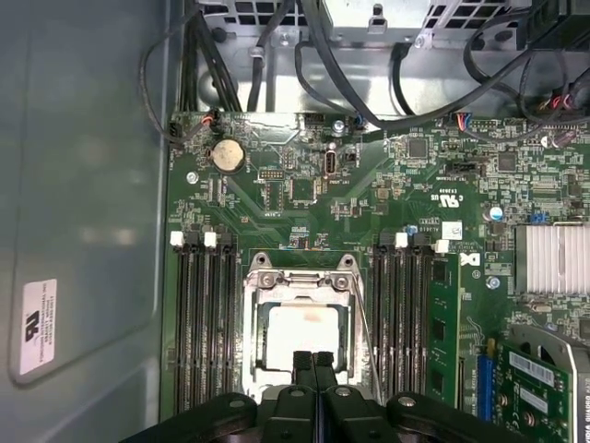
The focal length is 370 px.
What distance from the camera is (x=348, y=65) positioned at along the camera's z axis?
0.254 meters

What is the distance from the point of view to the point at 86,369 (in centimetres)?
15.6

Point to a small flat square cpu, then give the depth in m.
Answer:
[300, 337], 0.225 m

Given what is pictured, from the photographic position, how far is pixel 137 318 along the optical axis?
0.672 feet

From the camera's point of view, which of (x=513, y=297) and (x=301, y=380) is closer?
(x=301, y=380)

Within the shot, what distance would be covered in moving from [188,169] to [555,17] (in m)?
0.211

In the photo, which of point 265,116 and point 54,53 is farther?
point 265,116

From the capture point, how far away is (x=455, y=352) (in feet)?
0.649

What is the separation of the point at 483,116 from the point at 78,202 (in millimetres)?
239

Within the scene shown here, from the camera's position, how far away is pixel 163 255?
0.236 meters

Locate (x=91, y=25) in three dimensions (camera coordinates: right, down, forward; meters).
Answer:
(-0.087, -0.086, 0.156)

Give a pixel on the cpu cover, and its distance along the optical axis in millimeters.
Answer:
[300,281], 229 millimeters

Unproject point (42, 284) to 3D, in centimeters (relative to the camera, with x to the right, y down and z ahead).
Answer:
(-8.9, 2.1, 12.8)

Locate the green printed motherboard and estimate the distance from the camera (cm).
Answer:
(304, 194), 23.7 cm

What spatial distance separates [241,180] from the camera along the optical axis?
0.238 metres

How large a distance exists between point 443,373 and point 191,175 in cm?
19.4

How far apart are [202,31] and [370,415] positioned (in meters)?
0.249

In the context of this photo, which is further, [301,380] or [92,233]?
[92,233]

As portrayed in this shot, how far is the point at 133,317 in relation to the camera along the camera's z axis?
20.0 cm

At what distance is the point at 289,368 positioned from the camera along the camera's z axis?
22.4cm
